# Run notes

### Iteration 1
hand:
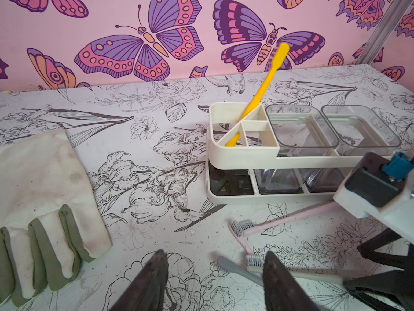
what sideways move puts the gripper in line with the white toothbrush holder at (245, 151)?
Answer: 3.0 cm right

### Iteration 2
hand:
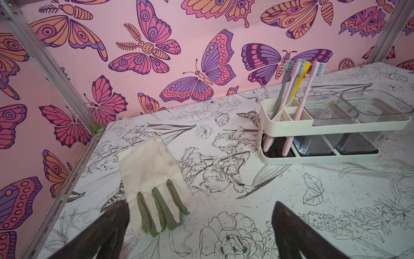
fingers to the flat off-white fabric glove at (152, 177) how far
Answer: Roughly 27.3 cm
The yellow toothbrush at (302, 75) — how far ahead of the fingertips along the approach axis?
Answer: Roughly 22.8 cm
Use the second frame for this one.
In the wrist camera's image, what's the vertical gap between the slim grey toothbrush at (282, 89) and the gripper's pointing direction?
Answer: 1.7 cm up
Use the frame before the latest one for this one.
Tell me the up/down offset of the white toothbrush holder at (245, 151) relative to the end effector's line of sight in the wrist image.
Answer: 0.8 cm up
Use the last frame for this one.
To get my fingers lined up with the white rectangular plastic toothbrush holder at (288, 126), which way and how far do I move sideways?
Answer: 16.1 cm right
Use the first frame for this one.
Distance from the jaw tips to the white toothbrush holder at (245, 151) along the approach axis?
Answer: Roughly 11.0 cm
